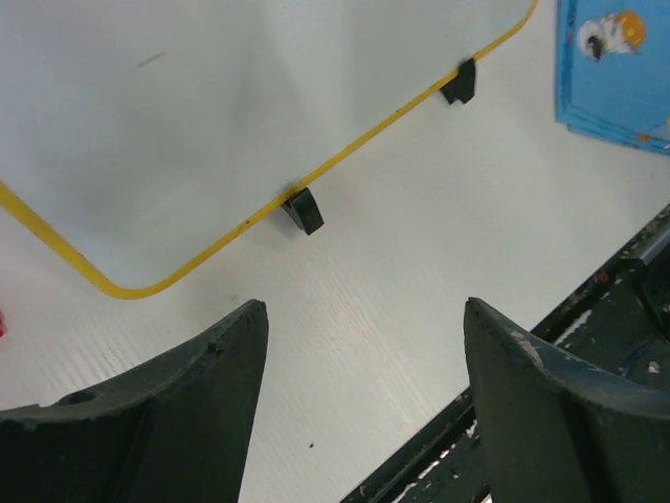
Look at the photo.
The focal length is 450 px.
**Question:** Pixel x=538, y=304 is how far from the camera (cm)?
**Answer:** 34.3 cm

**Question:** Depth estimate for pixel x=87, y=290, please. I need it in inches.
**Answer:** 10.1 in

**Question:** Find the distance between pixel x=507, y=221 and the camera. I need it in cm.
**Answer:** 34.3 cm

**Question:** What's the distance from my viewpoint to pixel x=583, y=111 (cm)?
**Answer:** 36.9 cm

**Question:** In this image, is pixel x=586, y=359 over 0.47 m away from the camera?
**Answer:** No

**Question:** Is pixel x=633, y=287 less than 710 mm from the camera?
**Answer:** Yes

